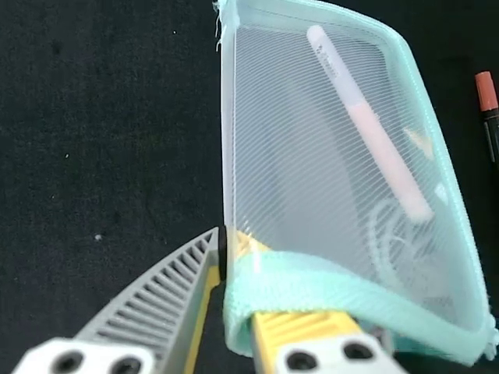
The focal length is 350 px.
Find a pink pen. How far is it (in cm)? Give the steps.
Position in the image: (374, 141)
Opposite edges: (309, 28), (425, 221)
Size in pixels = √((425 - 309)² + (221 - 28)²) = 225 px
Physical size ≈ 12.2 cm
Distance = focal length · physical size / size in pixels = 350 · 12.2 / 225 = 19.0 cm
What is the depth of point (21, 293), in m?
0.224
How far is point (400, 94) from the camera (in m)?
0.200
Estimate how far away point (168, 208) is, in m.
0.241
